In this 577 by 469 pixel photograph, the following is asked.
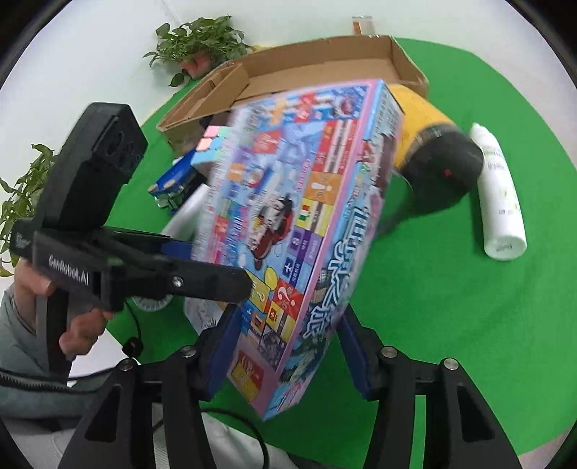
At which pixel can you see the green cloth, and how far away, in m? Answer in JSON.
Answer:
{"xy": [451, 307], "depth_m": 0.170}

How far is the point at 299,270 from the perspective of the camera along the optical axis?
0.098 meters

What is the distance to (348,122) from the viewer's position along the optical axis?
85mm

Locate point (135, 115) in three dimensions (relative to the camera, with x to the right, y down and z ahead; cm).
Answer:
(-63.7, -56.7, 63.3)

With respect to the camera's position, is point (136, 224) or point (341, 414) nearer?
point (341, 414)

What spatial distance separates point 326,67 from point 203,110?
305mm

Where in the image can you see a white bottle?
(501,195)

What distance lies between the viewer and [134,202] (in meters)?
0.444

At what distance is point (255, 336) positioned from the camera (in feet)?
0.382

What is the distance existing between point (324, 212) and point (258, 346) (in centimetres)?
8.0

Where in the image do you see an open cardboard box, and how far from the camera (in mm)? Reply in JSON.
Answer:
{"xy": [307, 72], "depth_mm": 392}

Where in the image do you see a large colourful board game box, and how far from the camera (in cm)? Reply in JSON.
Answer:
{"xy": [299, 224], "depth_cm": 10.1}

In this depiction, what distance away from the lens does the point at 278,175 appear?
112mm

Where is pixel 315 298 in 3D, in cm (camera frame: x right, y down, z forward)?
(1.2, 2.0, 9.5)

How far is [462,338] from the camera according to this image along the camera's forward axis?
15.3 cm

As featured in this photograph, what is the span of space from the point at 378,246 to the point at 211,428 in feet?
0.888

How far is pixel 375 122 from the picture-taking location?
0.262ft

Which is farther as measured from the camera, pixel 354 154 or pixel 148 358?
pixel 148 358

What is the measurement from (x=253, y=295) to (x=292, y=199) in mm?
54

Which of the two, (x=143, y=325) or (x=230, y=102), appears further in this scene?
(x=230, y=102)

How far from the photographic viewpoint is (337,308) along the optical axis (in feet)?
0.339
